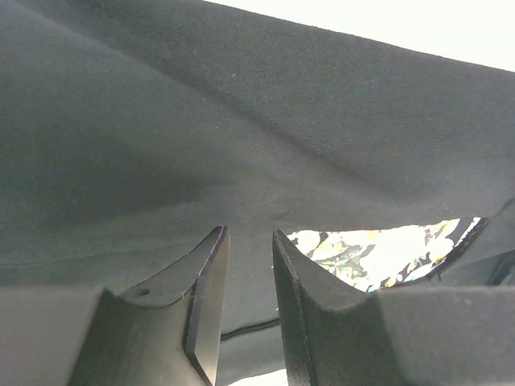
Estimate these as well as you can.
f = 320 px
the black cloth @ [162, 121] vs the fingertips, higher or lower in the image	higher
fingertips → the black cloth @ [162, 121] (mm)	63
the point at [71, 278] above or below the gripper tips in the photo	below
